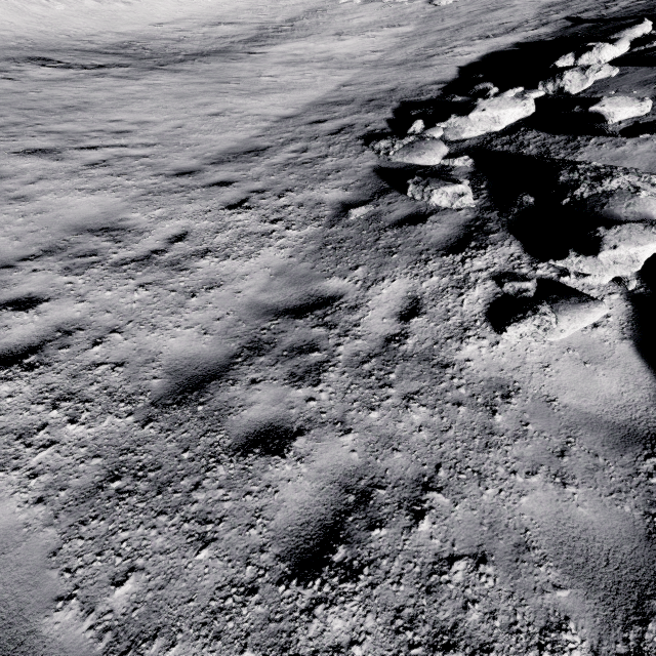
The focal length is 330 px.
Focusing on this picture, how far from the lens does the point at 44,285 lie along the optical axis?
15.7 ft

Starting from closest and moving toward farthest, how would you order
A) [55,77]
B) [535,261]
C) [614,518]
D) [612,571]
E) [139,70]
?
[612,571]
[614,518]
[535,261]
[55,77]
[139,70]

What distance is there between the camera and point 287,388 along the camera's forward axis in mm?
3658

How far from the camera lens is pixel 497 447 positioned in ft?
10.1

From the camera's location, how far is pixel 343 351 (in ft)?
13.2

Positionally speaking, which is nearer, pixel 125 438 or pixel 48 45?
pixel 125 438

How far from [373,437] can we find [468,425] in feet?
3.14

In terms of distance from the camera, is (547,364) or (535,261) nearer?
(547,364)

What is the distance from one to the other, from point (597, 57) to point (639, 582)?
1089cm

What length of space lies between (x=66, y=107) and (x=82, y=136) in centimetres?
301

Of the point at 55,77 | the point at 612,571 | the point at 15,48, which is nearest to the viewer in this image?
the point at 612,571

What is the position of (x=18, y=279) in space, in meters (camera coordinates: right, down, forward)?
(-4.58, -0.72, 4.86)

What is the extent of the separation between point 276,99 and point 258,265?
8.77 m

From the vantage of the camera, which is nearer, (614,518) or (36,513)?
(614,518)

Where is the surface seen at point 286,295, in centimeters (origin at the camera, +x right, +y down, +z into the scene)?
(-60, -46, 471)

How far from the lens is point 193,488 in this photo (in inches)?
116

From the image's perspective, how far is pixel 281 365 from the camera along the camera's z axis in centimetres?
390

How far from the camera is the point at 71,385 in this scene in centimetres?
370

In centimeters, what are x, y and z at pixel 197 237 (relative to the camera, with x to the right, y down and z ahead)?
(-226, -157, 568)

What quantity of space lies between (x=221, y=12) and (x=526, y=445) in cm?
2982

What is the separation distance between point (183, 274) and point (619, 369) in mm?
5708

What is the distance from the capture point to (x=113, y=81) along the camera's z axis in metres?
12.3

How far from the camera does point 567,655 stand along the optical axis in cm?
212
